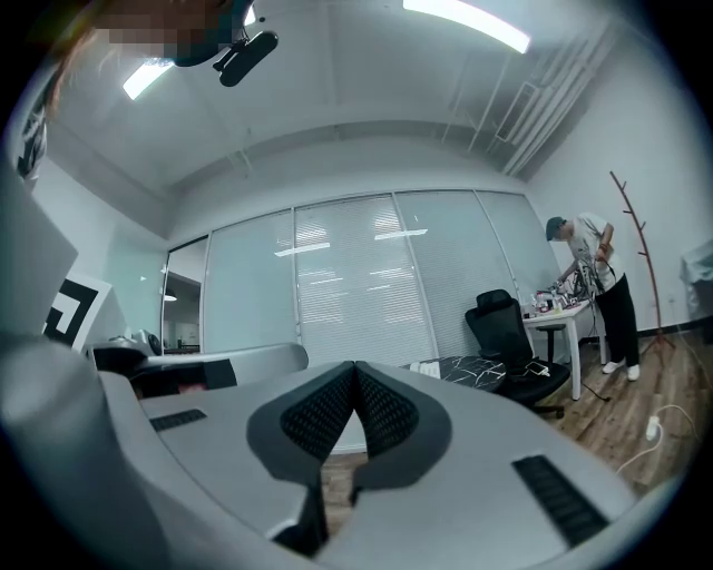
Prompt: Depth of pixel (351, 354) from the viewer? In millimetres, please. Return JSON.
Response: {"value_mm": 1269}

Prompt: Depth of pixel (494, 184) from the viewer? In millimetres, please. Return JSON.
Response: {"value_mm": 1695}

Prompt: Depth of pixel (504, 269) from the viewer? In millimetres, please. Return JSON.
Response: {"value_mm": 1401}

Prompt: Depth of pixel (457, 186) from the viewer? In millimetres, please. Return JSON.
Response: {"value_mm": 1671}

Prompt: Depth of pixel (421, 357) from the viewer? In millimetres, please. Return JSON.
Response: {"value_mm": 1247}

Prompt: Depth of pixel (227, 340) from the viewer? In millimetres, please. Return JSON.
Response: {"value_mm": 1290}

